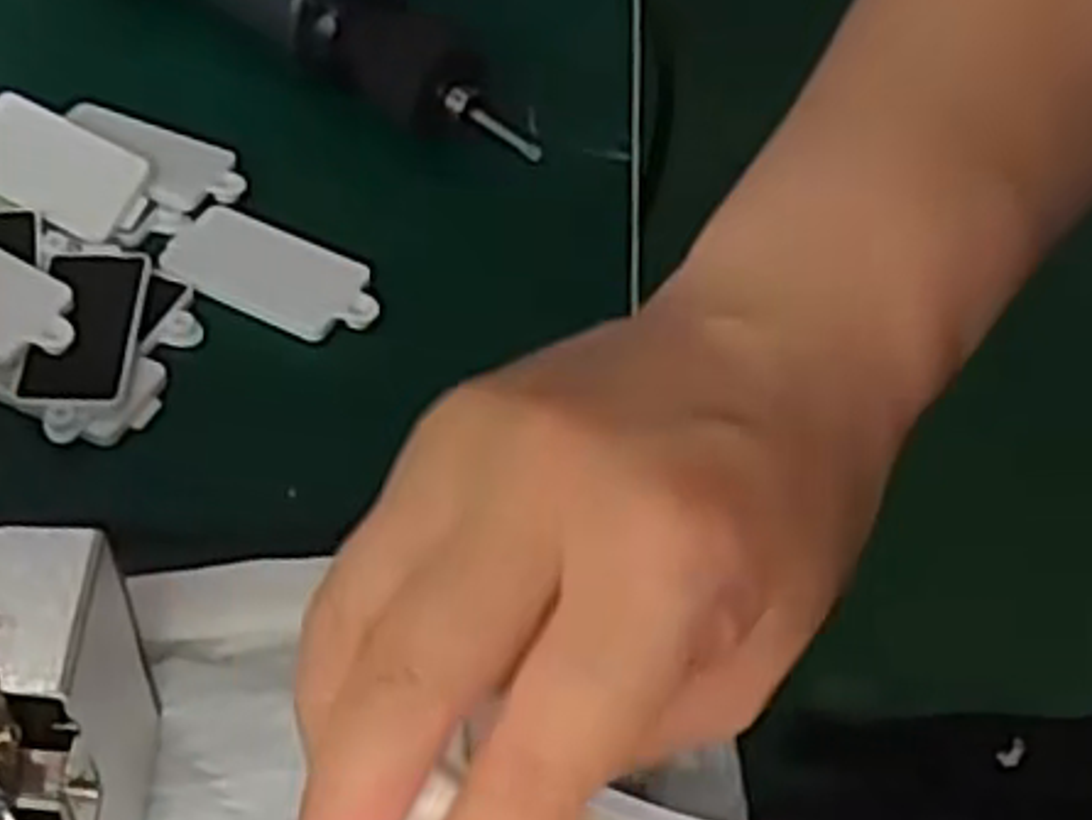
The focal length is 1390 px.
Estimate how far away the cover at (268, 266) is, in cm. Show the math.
Opposite edges: (172, 235), (376, 320)
True span: about 6.7 cm
Span in the image = sqrt((376 - 172)^2 + (320 - 235)^2) = 221 px
Depth = focal length * true span / span in the image = 1390 * 6.7 / 221 = 42.1 cm
